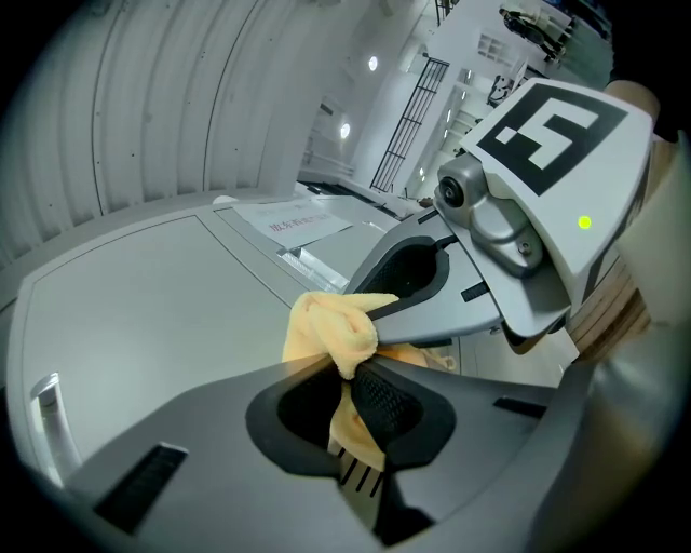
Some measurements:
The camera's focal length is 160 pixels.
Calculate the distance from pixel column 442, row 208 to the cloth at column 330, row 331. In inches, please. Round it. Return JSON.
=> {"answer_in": 4}
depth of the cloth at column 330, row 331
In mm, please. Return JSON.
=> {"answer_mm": 98}
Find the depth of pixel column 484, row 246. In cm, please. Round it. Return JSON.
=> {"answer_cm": 7}
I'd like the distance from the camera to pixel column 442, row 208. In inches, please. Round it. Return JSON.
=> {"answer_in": 4}
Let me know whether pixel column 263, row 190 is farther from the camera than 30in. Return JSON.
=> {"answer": true}
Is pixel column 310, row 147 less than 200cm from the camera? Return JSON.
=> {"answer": false}
